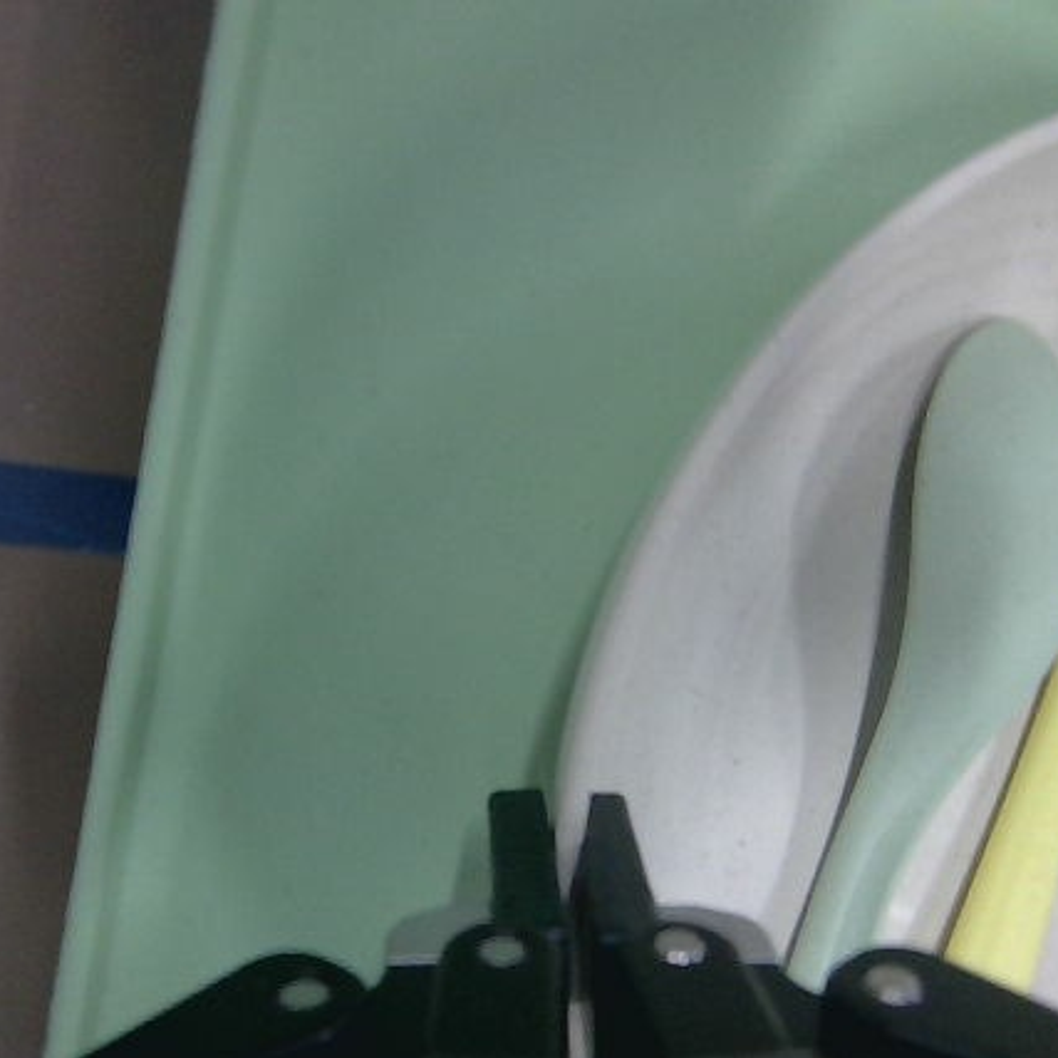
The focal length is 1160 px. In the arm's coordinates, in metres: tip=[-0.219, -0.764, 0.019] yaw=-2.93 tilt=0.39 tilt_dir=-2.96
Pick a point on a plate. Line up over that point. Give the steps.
Plate: at (729, 667)
Going straight down, the gripper lands at: (559, 872)
Offset right in the picture ~ 0.032 m
Offset up in the picture ~ 0.023 m
Picture right, in the arm's axes = (cos(yaw), sin(yaw)) = (cos(-2.93), sin(-2.93)) = (-0.978, -0.210)
Picture up, in the arm's axes = (-sin(yaw), cos(yaw)) = (0.210, -0.978)
Move = offset right * picture right + offset up * picture up = 0.032 * (-0.978, -0.210) + 0.023 * (0.210, -0.978) = (-0.026, -0.029) m
New position = tip + move = (-0.219, -0.764) + (-0.026, -0.029) = (-0.245, -0.793) m
Distance to move = sqrt((-0.026)**2 + (-0.029)**2) = 0.039 m
Already lined up (within 0.02 m)? 0.039 >= 0.02, so no
